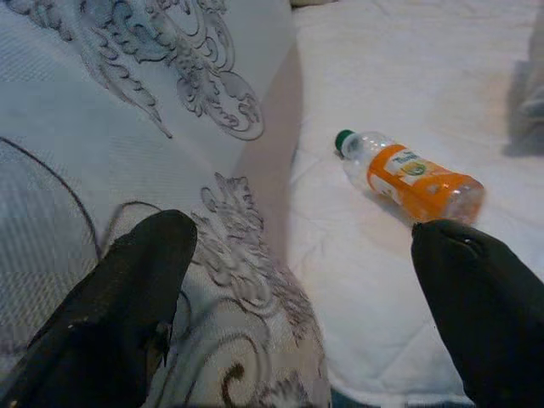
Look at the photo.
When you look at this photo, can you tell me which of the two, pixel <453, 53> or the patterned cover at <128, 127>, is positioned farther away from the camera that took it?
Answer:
Pixel <453, 53>.
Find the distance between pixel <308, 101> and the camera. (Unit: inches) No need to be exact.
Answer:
About 22 in.
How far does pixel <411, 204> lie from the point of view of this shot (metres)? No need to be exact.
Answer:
About 0.30 m.
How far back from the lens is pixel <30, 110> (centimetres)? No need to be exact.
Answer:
About 11 cm.
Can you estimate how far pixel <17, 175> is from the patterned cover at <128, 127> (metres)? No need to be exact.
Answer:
About 0.06 m.
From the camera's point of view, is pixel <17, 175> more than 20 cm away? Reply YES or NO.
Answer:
NO.
